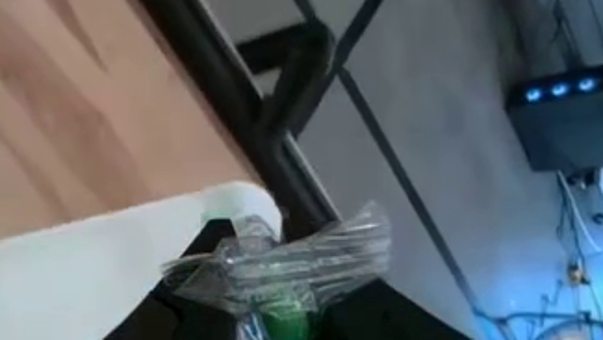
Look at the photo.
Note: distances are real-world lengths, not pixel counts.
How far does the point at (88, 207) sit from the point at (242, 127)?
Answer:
0.11m
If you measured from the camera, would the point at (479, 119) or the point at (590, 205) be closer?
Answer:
the point at (479, 119)
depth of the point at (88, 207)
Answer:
0.27m
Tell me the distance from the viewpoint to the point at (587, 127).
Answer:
3.29m
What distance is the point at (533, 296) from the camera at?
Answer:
3.34m
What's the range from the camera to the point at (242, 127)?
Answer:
0.35m
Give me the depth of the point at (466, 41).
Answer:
3.10m
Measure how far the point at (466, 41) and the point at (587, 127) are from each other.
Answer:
0.77m
